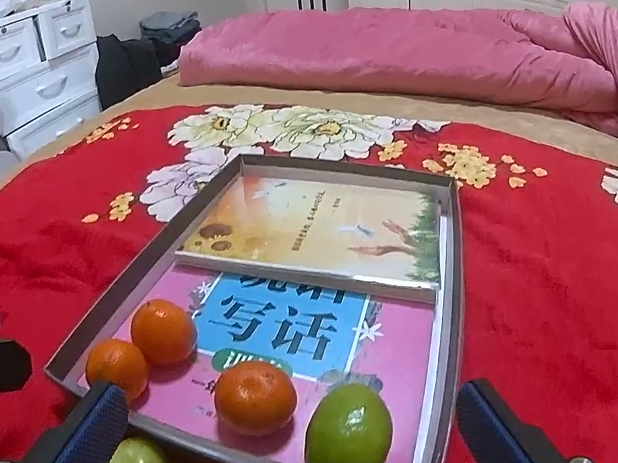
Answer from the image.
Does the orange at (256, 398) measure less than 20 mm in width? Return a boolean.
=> False
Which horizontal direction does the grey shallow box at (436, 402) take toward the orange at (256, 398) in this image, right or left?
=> Left.
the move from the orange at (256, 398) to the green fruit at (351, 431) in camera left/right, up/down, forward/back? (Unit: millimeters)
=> Right: 43 mm, down: 7 mm and back: 24 mm.
